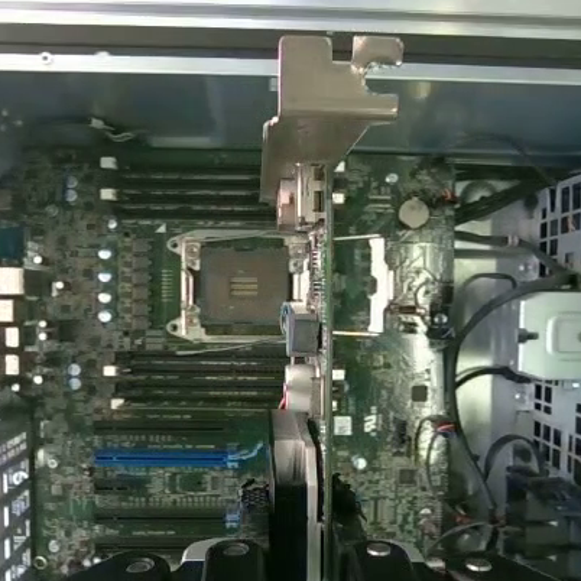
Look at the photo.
Reading this image like a line of Arabic text, which would you reach first, the silver bracket located at (578,334) or the square cpu chip located at (243,285)?
the silver bracket
Viewing this image upside down (turned, not mirrored), which side of the square cpu chip located at (243,285) is the silver bracket located at (578,334) on, right or left?
left
Using clock directions with 12 straight ahead, is the motherboard located at (151,360) nearer 3 o'clock or 9 o'clock for someone behind the camera facing the same way?
9 o'clock
